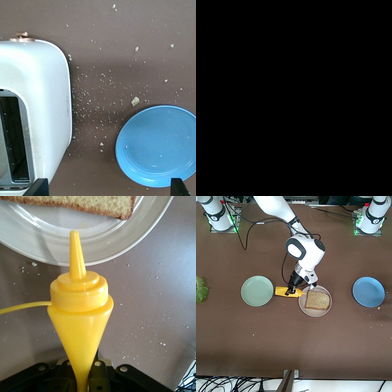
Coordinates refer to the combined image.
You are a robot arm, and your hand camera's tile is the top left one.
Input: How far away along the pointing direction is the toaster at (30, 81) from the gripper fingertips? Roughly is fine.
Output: About 9 centimeters
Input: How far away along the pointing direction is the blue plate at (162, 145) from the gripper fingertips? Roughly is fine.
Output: About 29 centimeters
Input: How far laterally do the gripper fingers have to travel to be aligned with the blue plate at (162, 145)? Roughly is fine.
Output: Right: 10 centimeters
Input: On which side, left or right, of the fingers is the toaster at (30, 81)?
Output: Left
